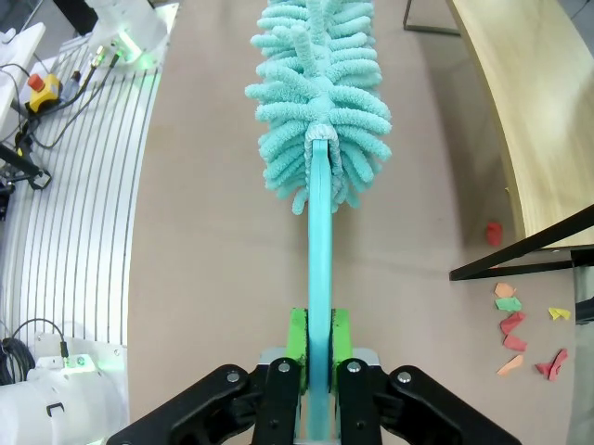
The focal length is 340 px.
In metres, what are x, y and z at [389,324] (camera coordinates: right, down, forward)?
(0.106, 0.108, 0.360)

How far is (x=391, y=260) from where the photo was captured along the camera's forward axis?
37.7 centimetres

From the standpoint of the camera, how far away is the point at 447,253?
0.37 meters

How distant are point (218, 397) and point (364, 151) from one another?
12.2 centimetres

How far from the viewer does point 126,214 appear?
56.7 centimetres

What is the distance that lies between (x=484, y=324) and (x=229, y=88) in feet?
1.53

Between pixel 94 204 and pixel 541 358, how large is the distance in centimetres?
78.7

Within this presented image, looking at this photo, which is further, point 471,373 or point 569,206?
point 471,373

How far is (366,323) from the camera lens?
363 mm

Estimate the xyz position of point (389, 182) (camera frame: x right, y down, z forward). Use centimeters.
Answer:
(11.6, -5.9, 40.0)

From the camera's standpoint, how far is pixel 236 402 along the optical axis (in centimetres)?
9.6

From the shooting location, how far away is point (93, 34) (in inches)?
23.27

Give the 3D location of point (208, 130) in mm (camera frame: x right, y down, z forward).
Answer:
(-121, -137, 438)

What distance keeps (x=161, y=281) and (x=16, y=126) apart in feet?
2.27

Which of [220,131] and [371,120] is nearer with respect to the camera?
[371,120]

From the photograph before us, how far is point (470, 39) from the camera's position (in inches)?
10.26

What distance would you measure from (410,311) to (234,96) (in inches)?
14.58

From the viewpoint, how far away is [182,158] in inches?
16.99

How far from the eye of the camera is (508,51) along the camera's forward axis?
25.5 centimetres

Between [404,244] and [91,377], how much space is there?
53.7cm

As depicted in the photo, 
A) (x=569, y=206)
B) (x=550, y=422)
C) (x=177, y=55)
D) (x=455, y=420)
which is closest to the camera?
(x=455, y=420)

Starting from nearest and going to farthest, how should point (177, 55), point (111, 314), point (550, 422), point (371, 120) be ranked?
point (371, 120) → point (550, 422) → point (177, 55) → point (111, 314)

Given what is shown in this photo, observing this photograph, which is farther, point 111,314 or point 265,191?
point 111,314
